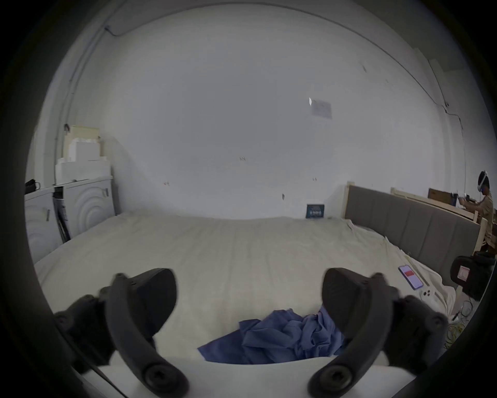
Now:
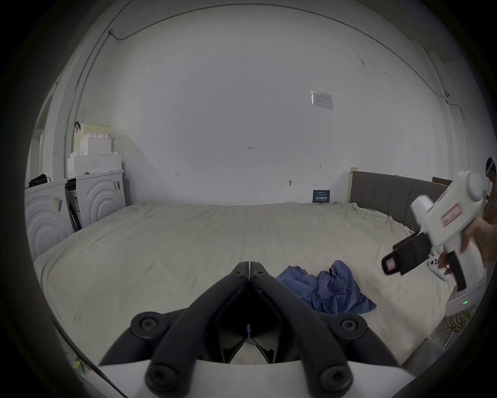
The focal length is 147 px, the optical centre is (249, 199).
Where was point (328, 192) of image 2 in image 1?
[322, 207]
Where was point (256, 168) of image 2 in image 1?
[249, 180]
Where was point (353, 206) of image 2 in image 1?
[348, 224]
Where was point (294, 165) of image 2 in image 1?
[288, 179]
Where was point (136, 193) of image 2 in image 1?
[125, 200]
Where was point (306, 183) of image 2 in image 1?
[299, 197]
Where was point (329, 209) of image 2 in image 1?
[323, 227]
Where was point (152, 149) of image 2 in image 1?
[142, 155]
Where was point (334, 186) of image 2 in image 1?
[329, 200]
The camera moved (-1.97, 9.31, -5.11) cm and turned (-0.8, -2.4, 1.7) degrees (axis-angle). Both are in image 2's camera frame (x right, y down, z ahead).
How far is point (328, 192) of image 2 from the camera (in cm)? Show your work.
In image 1: (322, 207)
Lens distortion: too large to triangulate
Estimated depth ~ 122.1 cm
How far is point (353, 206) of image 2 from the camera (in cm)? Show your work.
In image 1: (348, 224)
Lens distortion: too large to triangulate
Estimated depth ~ 93.3 cm
